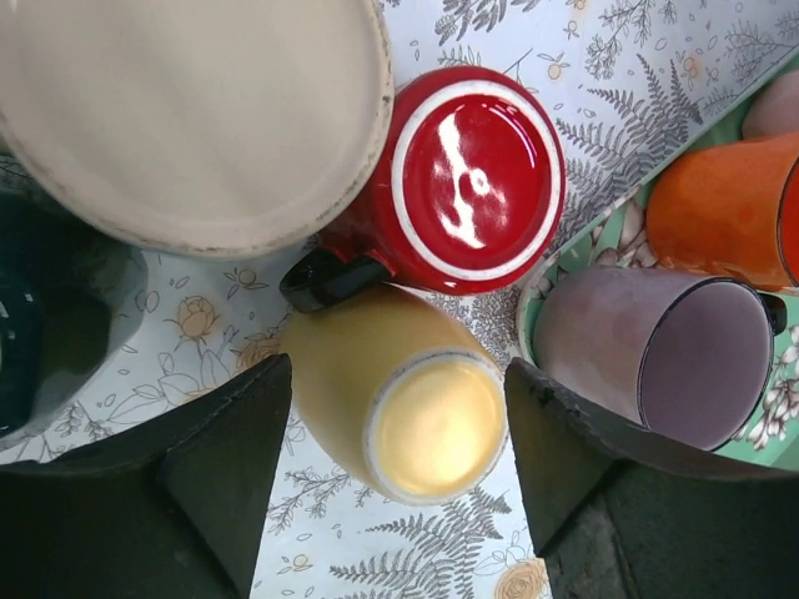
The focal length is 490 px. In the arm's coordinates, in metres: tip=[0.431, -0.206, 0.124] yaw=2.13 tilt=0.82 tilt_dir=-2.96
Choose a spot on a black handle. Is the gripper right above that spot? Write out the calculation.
Black handle: at (320, 281)
Going straight down, the gripper lands at: (385, 361)
Error right in the image ≈ -0.012 m
Error up in the image ≈ 0.023 m
Image right, in the arm's axes = (cos(yaw), sin(yaw)) = (cos(2.13), sin(2.13)) = (-0.531, 0.848)
Image up, in the arm's axes = (-sin(yaw), cos(yaw)) = (-0.848, -0.531)
Move = error right × image right + error up × image up = -0.012 × (-0.531, 0.848) + 0.023 × (-0.848, -0.531) = (-0.013, -0.022) m
Goal = tip + move = (0.431, -0.206) + (-0.013, -0.022) = (0.418, -0.228) m
Length of the move = √((-0.013)² + (-0.022)²) = 0.026 m
Lined up (within 0.02 m)? 0.026 ≥ 0.02, so no
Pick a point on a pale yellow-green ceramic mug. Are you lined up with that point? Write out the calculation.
Pale yellow-green ceramic mug: at (401, 398)
Going straight down, the gripper lands at: (385, 361)
Error right in the image ≈ 0.003 m
Error up in the image ≈ -0.011 m
Image right, in the arm's axes = (cos(yaw), sin(yaw)) = (cos(2.13), sin(2.13)) = (-0.531, 0.848)
Image up, in the arm's axes = (-sin(yaw), cos(yaw)) = (-0.848, -0.531)
Move = error right × image right + error up × image up = 0.003 × (-0.531, 0.848) + (-0.011) × (-0.848, -0.531) = (0.008, 0.008) m
Goal = tip + move = (0.431, -0.206) + (0.008, 0.008) = (0.439, -0.198) m
Length of the move = √(0.008² + 0.008²) = 0.011 m
Lined up (within 0.02 m)? 0.011 < 0.02, so yes
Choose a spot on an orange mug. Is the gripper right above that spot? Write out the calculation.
Orange mug: at (722, 212)
Going straight down, the gripper lands at: (385, 361)
Error right in the image ≈ 0.205 m
Error up in the image ≈ 0.057 m
Image right, in the arm's axes = (cos(yaw), sin(yaw)) = (cos(2.13), sin(2.13)) = (-0.531, 0.848)
Image up, in the arm's axes = (-sin(yaw), cos(yaw)) = (-0.848, -0.531)
Move = error right × image right + error up × image up = 0.205 × (-0.531, 0.848) + 0.057 × (-0.848, -0.531) = (-0.157, 0.144) m
Goal = tip + move = (0.431, -0.206) + (-0.157, 0.144) = (0.274, -0.062) m
Length of the move = √((-0.157)² + 0.144²) = 0.213 m
Lined up (within 0.02 m)? 0.213 ≥ 0.02, so no
